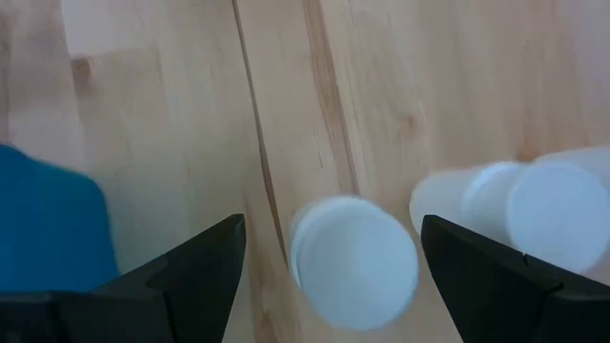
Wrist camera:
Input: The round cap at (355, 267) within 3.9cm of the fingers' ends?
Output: yes
